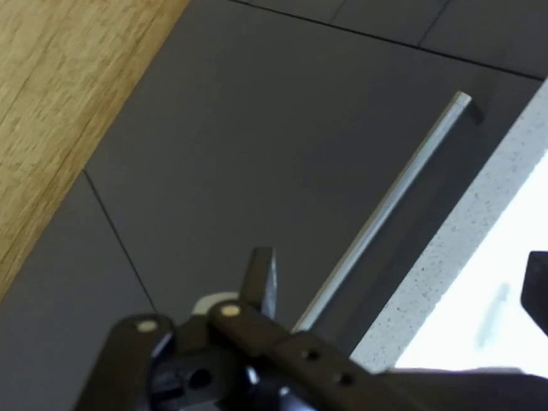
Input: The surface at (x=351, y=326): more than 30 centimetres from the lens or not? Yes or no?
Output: Yes
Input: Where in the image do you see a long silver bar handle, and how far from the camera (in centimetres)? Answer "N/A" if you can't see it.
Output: (x=383, y=215), 37 centimetres
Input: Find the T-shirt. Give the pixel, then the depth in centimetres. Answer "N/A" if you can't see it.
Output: N/A
